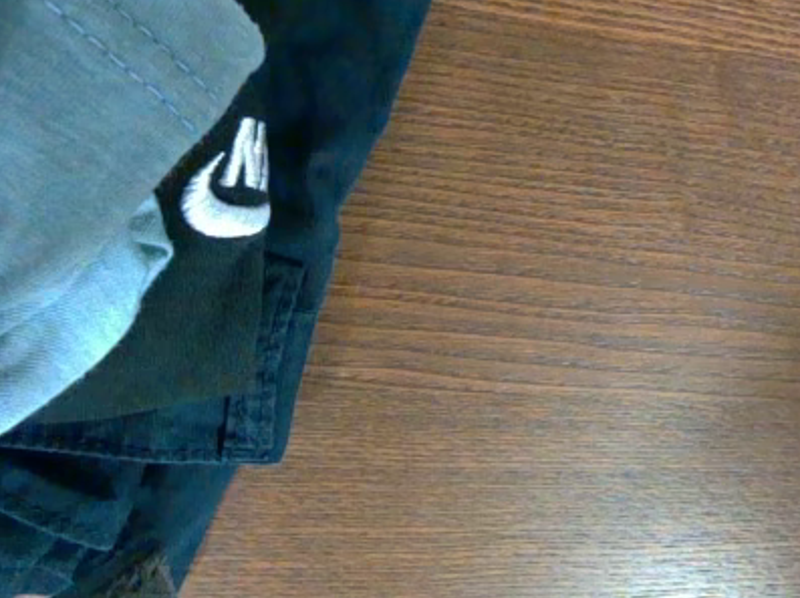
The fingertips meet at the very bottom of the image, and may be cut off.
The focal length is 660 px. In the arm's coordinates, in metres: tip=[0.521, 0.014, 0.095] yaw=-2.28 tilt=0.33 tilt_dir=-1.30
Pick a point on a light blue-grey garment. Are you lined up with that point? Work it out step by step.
Light blue-grey garment: at (41, 93)
Spot straight below the gripper: (428, 400)
Offset right in the picture ≈ -0.060 m
Offset up in the picture ≈ 0.068 m
Picture right, in the arm's axes = (cos(yaw), sin(yaw)) = (cos(-2.28), sin(-2.28)) = (-0.651, -0.759)
Picture up, in the arm's axes = (-sin(yaw), cos(yaw)) = (0.759, -0.651)
Move = offset right × picture right + offset up × picture up = -0.060 × (-0.651, -0.759) + 0.068 × (0.759, -0.651) = (0.091, 0.001) m
Target = tip + move = (0.521, 0.014) + (0.091, 0.001) = (0.612, 0.015) m
Distance to move = √(0.091² + 0.001²) = 0.091 m
Lined up (within 0.02 m)? 0.091 ≥ 0.02, so no
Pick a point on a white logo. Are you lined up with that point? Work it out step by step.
White logo: at (220, 218)
Spot straight below the gripper: (428, 400)
Offset right in the picture ≈ -0.046 m
Offset up in the picture ≈ 0.052 m
Picture right, in the arm's axes = (cos(yaw), sin(yaw)) = (cos(-2.28), sin(-2.28)) = (-0.651, -0.759)
Picture up, in the arm's axes = (-sin(yaw), cos(yaw)) = (0.759, -0.651)
Move = offset right × picture right + offset up × picture up = -0.046 × (-0.651, -0.759) + 0.052 × (0.759, -0.651) = (0.069, 0.001) m
Target = tip + move = (0.521, 0.014) + (0.069, 0.001) = (0.590, 0.015) m
Distance to move = √(0.069² + 0.001²) = 0.069 m
Lined up (within 0.02 m)? 0.069 ≥ 0.02, so no
